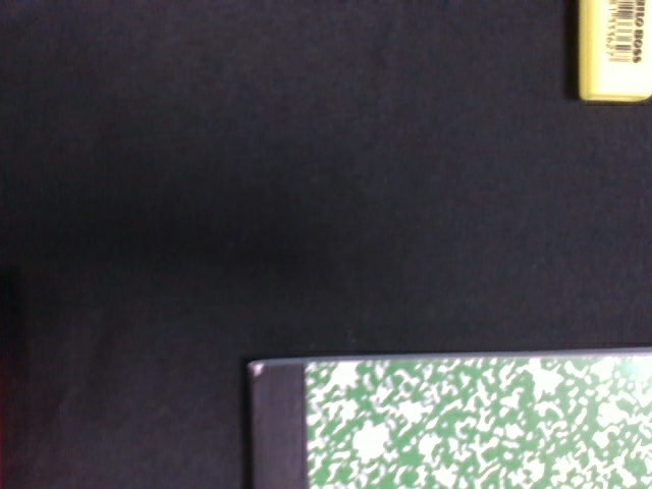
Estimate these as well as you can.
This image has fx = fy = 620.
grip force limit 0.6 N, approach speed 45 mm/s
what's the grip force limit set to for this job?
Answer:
0.6 N
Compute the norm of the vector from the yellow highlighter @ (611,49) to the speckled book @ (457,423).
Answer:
That's roughly 12.8 cm.
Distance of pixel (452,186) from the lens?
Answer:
Roughly 21.0 cm from the viewpoint.
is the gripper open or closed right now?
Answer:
can't tell, gripper not visible
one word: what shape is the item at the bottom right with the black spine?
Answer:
rectangular
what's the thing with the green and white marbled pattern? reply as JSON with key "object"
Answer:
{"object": "composition notebook"}
